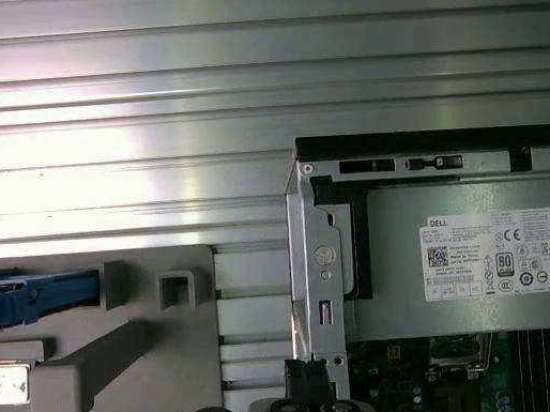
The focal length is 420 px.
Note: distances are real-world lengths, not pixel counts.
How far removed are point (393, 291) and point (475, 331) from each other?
4.7 cm

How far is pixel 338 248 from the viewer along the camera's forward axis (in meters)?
0.199

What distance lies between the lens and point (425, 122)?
379 mm

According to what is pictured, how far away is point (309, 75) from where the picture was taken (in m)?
0.382

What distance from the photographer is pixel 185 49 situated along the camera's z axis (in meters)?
0.384

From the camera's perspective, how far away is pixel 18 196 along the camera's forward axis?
0.374m

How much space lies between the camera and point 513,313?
0.691 ft

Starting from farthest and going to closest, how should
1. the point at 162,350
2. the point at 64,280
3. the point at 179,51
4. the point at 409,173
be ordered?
the point at 179,51
the point at 162,350
the point at 64,280
the point at 409,173

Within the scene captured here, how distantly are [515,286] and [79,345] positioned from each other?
1.092 feet

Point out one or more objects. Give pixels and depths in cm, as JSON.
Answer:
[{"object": "grey moulded holder", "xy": [95, 352], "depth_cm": 25.8}, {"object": "boxy grey power supply", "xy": [400, 278], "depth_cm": 21.1}]

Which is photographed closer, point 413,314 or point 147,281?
point 413,314

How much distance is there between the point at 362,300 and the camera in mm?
210

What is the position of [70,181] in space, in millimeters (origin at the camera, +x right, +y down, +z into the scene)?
(-182, -22, 375)

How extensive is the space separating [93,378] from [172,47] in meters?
0.281

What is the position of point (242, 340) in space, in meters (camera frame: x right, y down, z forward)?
(-0.028, 0.118, 0.365)

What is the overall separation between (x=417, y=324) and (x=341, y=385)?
0.166 ft

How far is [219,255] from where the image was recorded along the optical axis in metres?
0.370

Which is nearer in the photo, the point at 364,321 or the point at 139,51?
the point at 364,321
